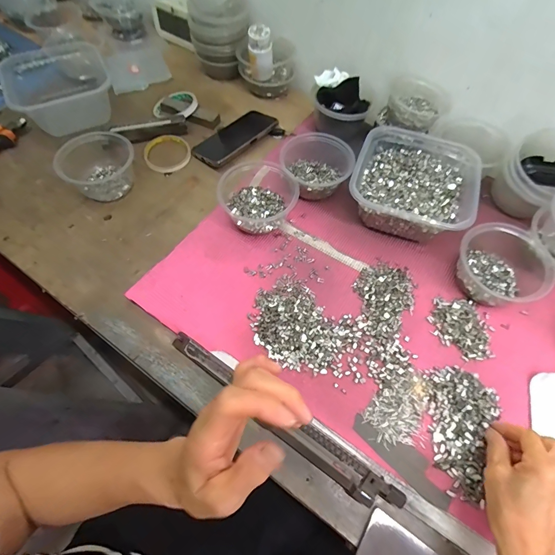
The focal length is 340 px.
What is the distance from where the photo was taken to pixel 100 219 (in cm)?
53.2

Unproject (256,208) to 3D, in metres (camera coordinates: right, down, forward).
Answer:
(-0.032, -0.105, 0.516)

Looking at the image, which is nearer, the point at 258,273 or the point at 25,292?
the point at 258,273

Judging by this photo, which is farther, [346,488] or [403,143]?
[403,143]

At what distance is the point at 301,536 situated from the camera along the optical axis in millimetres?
487

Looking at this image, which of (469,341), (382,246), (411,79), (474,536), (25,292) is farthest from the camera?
(25,292)

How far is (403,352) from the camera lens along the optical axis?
0.432 m

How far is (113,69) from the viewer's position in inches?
25.39

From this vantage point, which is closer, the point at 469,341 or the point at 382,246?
the point at 469,341

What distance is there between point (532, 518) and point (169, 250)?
504 mm

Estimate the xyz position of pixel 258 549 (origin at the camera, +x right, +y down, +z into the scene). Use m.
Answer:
(-0.027, 0.384, 0.480)

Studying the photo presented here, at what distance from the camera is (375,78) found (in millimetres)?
606

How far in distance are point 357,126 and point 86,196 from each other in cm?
47.0

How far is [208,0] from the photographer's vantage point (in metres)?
0.622

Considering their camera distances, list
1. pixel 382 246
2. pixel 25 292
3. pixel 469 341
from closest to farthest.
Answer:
pixel 469 341
pixel 382 246
pixel 25 292

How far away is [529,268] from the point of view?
476 mm

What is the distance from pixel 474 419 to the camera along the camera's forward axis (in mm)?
388

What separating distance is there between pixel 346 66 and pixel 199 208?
0.379m

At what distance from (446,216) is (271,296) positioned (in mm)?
276

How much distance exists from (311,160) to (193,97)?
26.8 centimetres

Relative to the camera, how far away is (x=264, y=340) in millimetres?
435

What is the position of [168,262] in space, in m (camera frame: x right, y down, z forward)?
(-0.157, -0.022, 0.490)

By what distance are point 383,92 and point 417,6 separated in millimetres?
123
